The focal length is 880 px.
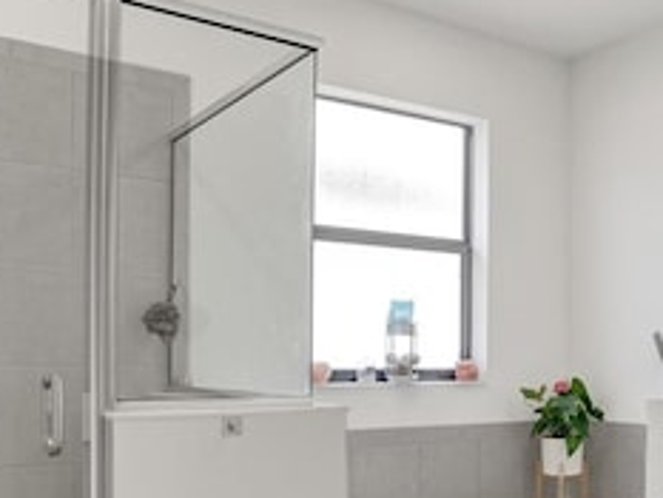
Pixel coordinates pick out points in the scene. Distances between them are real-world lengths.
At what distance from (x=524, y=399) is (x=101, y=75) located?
7.88 ft

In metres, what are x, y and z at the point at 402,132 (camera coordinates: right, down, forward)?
(0.33, -0.50, 3.93)

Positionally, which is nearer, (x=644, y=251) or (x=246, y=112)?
(x=246, y=112)

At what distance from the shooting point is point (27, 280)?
213 cm

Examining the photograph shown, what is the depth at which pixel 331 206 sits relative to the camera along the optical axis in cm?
375

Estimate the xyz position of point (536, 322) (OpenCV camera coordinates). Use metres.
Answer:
(0.96, 0.34, 4.01)

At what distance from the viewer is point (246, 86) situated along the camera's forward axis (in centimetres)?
243

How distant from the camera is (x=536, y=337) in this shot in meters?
3.99

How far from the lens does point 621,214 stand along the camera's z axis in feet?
12.7

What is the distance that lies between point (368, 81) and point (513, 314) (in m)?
1.19

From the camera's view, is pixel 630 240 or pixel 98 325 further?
pixel 630 240

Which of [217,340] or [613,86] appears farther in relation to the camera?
[613,86]

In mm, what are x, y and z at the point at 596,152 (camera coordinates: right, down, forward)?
(1250, -463, 4052)

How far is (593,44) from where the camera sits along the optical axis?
4042 mm

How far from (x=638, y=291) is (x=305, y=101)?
76.9 inches

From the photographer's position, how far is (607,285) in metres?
3.89

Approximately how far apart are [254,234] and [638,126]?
217 centimetres

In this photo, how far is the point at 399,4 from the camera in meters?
3.80

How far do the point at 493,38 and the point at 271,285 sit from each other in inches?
84.9

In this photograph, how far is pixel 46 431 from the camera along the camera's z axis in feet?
6.87

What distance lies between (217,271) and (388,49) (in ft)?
5.86
